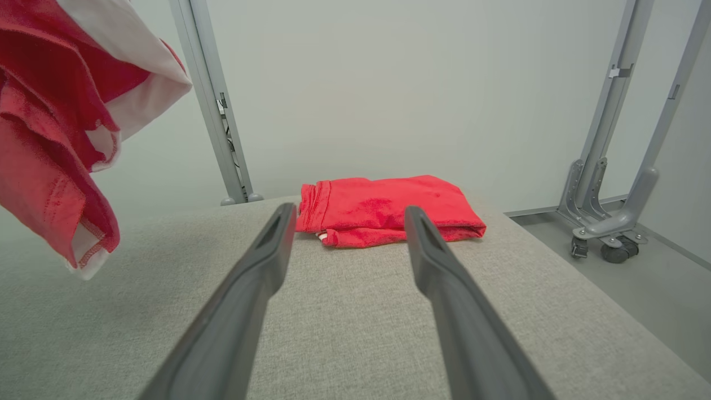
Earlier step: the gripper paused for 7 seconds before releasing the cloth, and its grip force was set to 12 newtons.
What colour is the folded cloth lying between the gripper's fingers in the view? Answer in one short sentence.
The folded cloth is red.
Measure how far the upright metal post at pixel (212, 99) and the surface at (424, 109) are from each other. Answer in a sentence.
From the upright metal post at pixel (212, 99) to the surface at (424, 109) it is 501 millimetres.
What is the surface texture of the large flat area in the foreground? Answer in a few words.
Woven, fabric-like and speckled
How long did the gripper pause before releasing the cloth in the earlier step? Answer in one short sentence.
The gripper paused for 7 seconds.
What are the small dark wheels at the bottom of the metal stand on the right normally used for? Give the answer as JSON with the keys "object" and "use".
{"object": "caster wheels", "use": "rolling the stand across the floor"}
